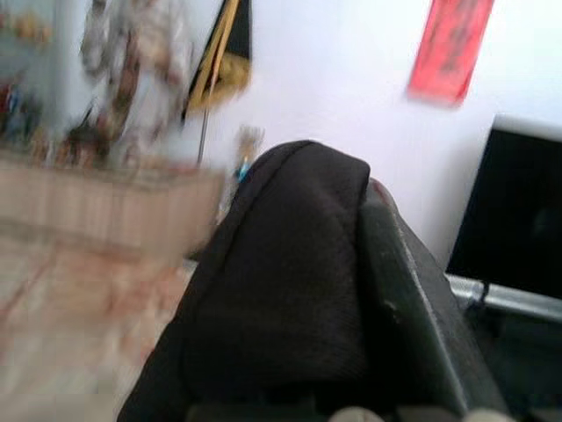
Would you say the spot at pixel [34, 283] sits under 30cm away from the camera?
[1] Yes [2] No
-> 2
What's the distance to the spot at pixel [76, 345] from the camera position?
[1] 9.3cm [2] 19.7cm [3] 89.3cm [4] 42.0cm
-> 4
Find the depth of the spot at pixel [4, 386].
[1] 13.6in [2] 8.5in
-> 1
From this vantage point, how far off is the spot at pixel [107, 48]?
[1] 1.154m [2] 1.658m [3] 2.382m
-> 1
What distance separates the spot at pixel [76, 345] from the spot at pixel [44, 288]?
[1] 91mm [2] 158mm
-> 2
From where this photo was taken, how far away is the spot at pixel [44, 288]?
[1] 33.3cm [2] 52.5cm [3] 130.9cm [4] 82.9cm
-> 2
